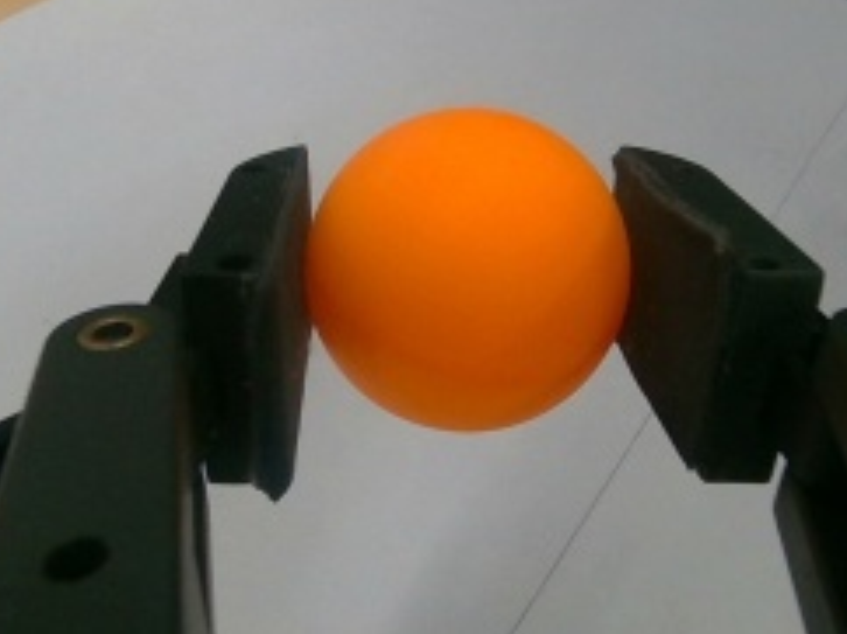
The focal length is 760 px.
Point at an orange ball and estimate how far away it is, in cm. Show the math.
Pixel: (467, 257)
Edge pixels: (467, 110), (467, 429)
Span in the image = 429 − 110 = 319 px
True span ≈ 4.4 cm
Depth = focal length × true span ÷ span in the image = 760 × 4.4 ÷ 319 = 10.5 cm
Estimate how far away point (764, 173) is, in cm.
31.2
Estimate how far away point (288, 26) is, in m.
0.335
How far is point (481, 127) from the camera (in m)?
0.104
